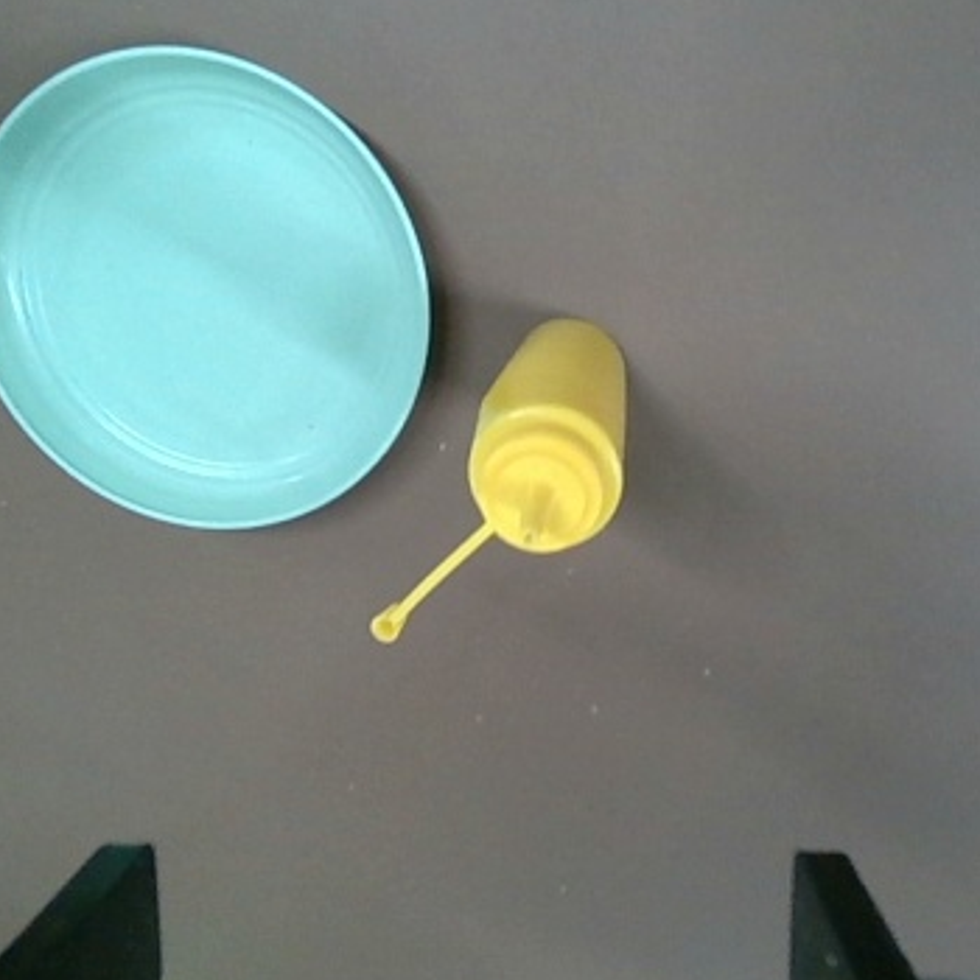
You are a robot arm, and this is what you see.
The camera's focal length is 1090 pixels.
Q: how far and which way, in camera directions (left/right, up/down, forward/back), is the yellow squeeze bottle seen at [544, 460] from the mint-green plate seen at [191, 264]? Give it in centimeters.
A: right by 15.2 centimetres, down by 8.6 centimetres and back by 13.8 centimetres
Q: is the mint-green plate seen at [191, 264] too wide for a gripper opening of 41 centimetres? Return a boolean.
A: false
